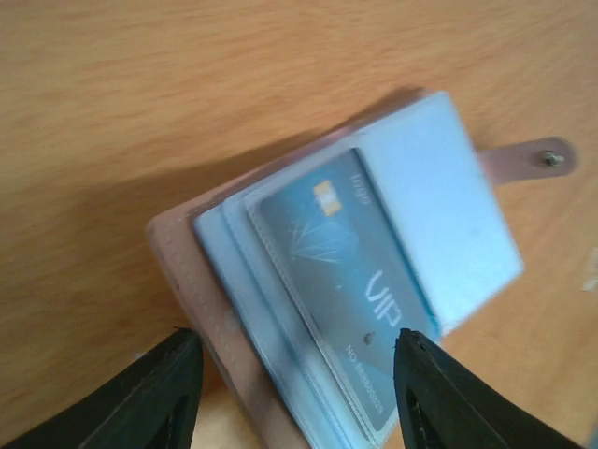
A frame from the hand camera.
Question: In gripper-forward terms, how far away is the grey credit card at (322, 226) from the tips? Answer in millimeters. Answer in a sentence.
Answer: The along-axis distance from the fingertips to the grey credit card at (322, 226) works out to 33 millimeters.

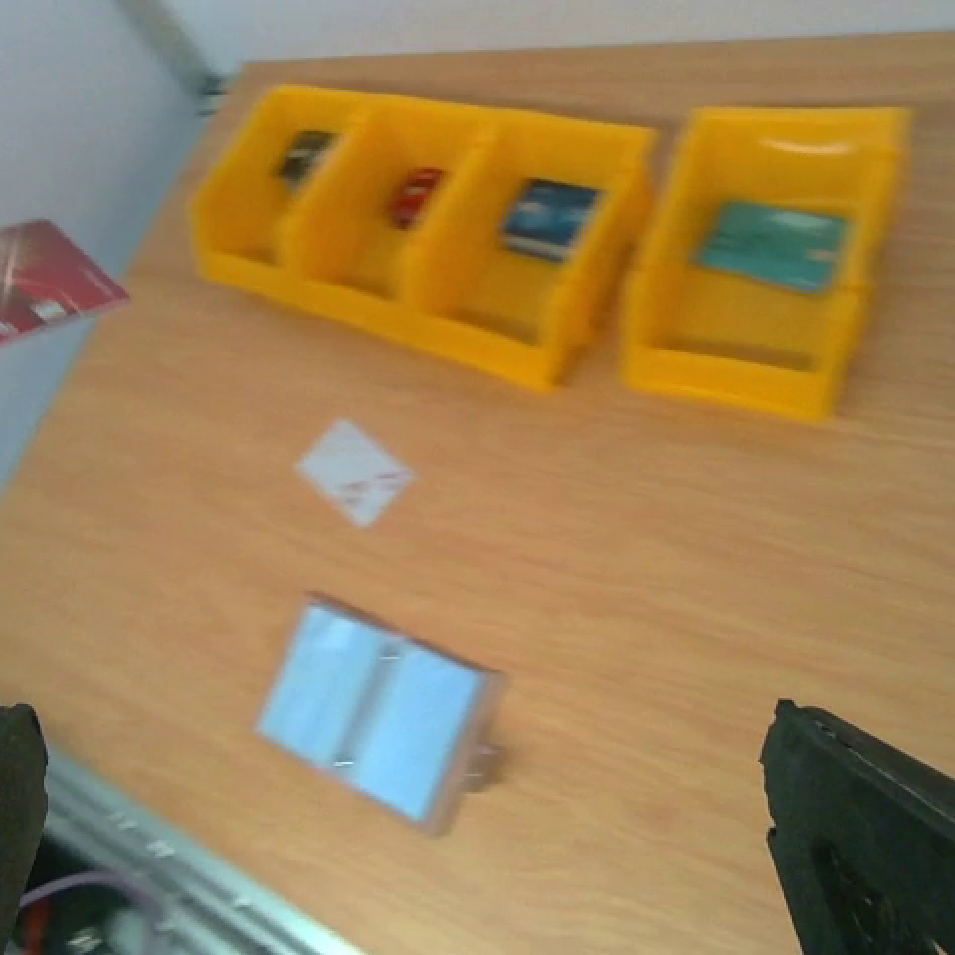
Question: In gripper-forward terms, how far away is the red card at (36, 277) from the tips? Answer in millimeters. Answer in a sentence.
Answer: The along-axis distance from the fingertips to the red card at (36, 277) works out to 221 millimeters.

